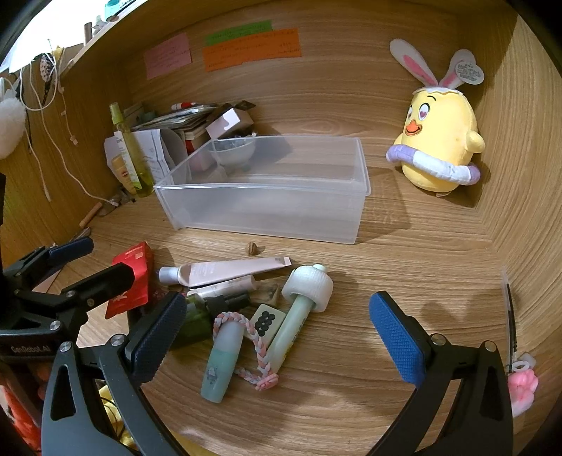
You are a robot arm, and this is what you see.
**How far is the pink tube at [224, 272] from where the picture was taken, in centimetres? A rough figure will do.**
Around 21 cm.

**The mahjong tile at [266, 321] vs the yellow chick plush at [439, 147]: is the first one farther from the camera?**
No.

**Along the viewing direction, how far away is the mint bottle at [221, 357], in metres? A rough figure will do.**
Depth: 0.14 m.

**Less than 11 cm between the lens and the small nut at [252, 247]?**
No.

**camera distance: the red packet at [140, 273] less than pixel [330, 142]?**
Yes.

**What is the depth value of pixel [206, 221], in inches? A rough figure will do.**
The camera is 11 in from pixel [206, 221].

